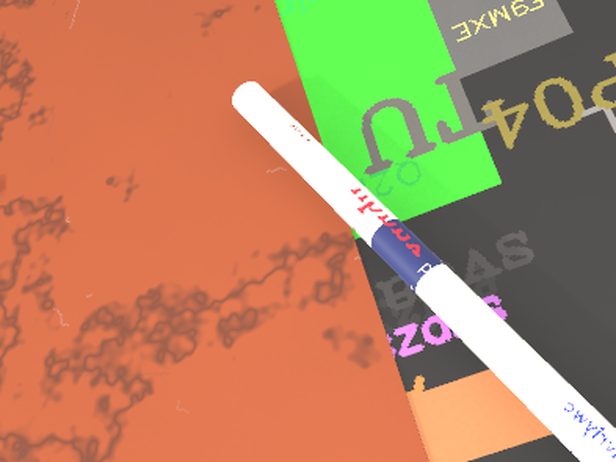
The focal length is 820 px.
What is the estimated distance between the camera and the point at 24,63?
0.247 m

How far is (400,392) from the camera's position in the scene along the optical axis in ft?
0.520

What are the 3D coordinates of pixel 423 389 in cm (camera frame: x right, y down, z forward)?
(2.3, 3.1, 15.8)

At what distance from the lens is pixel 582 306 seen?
0.506ft

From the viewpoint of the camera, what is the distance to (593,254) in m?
0.158

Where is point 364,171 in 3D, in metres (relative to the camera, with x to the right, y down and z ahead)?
(0.013, -0.013, 0.186)

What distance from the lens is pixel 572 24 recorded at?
0.185 metres

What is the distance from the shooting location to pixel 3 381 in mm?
195

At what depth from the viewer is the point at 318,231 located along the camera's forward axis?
0.599 ft

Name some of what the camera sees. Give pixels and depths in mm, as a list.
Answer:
- pen [447, 295]: 156 mm

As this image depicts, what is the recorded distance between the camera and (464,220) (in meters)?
0.171
